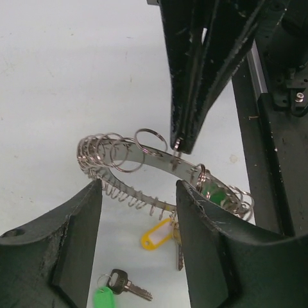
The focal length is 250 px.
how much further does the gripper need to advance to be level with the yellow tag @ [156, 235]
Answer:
35 millimeters.
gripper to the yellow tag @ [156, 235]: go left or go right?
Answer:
Right.
